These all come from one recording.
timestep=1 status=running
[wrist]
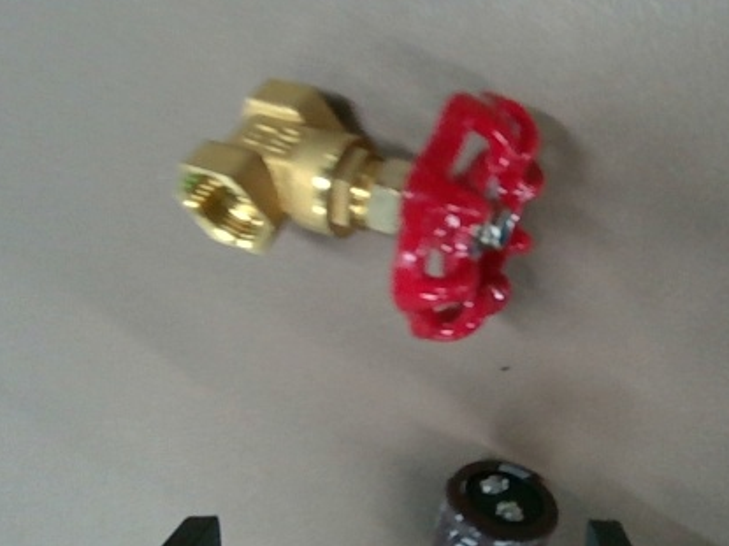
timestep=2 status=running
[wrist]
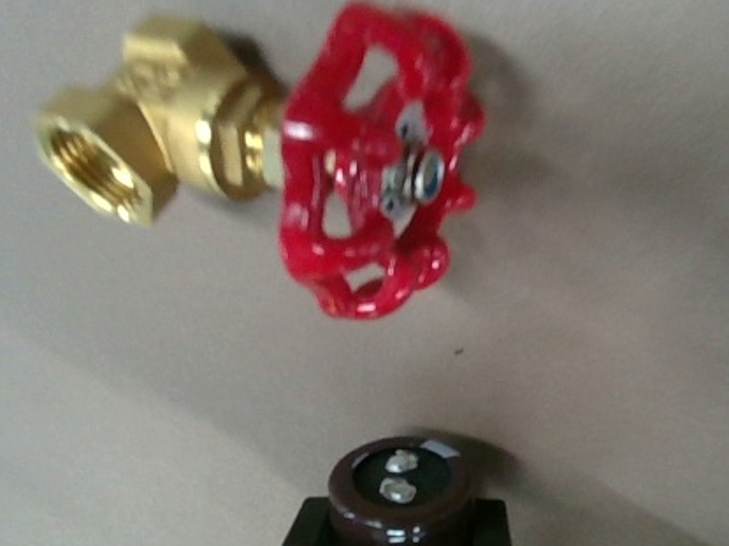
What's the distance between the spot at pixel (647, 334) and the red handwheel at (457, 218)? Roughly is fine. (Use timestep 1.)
0.07 metres.
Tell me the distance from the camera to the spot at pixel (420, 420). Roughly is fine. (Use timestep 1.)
0.19 metres.
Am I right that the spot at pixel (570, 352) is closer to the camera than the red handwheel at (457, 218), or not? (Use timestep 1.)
No.
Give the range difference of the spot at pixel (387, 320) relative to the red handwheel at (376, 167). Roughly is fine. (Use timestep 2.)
0.06 metres.
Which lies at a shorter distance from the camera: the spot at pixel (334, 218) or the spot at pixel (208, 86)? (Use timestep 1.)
The spot at pixel (334, 218).
